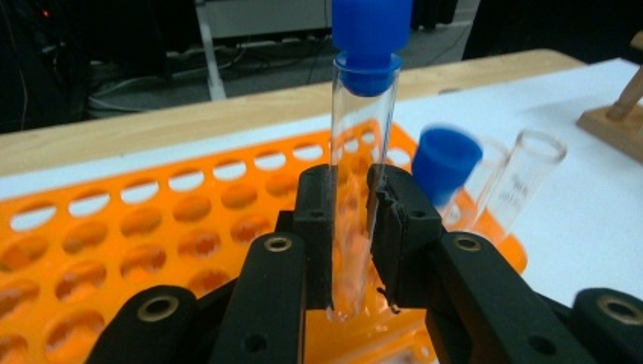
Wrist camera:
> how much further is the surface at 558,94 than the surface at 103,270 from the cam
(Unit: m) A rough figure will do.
0.22
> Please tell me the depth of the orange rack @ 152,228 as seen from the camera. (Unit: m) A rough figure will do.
0.15
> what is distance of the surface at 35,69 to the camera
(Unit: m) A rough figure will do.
1.06
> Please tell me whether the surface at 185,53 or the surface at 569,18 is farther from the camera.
surface at 185,53
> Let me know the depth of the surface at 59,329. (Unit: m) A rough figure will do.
0.11
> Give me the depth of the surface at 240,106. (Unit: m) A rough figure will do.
0.35
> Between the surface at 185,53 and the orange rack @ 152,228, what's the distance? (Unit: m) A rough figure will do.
2.06
